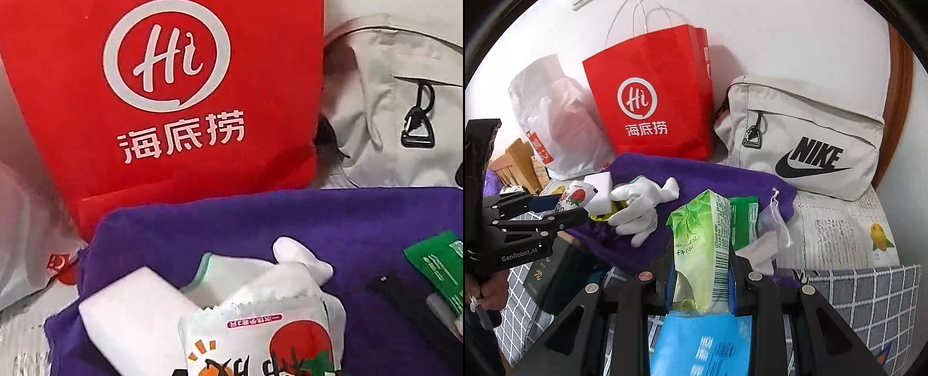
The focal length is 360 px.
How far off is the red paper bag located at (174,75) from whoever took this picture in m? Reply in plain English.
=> The depth of the red paper bag located at (174,75) is 0.243 meters.
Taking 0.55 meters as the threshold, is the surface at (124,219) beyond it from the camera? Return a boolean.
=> False
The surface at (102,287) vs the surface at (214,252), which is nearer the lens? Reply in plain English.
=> Between the surface at (102,287) and the surface at (214,252), the one more in the foreground is the surface at (102,287).
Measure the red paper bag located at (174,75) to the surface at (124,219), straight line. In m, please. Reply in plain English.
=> In the real scene, the red paper bag located at (174,75) and the surface at (124,219) are separated by 0.121 meters, point to point.
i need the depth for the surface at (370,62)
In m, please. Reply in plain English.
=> The surface at (370,62) is at a depth of 0.294 meters.
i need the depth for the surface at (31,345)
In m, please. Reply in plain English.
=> The distance from the camera to the surface at (31,345) is 0.236 meters.
